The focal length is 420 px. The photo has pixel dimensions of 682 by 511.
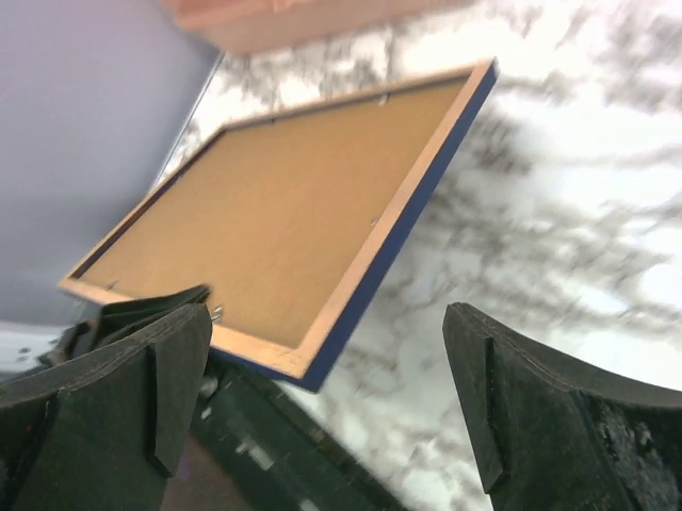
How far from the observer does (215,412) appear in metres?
0.592

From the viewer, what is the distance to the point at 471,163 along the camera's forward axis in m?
0.483

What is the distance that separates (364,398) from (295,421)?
4.05 inches

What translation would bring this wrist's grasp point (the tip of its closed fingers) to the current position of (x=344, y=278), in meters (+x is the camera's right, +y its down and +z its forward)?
(0.007, -0.007, 0.114)

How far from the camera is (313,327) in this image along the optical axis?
0.807 feet

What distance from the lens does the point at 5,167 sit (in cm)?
61.4

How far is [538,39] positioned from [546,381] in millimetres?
512

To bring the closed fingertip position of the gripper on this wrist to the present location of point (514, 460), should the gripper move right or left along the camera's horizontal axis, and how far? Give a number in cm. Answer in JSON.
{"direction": "right", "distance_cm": 4.3}

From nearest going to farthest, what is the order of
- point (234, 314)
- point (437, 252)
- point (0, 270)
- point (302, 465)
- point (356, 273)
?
point (356, 273)
point (234, 314)
point (437, 252)
point (302, 465)
point (0, 270)

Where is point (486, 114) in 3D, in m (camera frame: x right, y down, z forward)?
(0.166, -0.167, 0.484)

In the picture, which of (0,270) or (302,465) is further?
(0,270)

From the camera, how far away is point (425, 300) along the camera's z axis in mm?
481

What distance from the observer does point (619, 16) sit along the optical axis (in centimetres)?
43.6

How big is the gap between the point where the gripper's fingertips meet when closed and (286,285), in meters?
0.158

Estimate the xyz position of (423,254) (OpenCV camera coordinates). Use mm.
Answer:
(93, -3, 491)

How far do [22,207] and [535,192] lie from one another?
74.5cm

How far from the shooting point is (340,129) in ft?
1.380

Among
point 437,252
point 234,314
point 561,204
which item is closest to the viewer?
point 234,314

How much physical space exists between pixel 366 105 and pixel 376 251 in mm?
220

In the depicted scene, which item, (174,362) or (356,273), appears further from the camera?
(356,273)

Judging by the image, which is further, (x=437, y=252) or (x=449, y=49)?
(x=449, y=49)

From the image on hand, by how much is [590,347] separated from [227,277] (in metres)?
0.345

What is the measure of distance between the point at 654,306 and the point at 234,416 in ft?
1.675

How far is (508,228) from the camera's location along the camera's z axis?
45.2 cm

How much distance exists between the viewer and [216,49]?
75.8 cm

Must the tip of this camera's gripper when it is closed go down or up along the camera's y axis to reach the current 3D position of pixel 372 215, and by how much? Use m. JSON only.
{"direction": "up", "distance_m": 0.050}

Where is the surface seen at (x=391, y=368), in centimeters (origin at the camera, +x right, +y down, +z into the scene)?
(5.5, 12.9, 48.6)
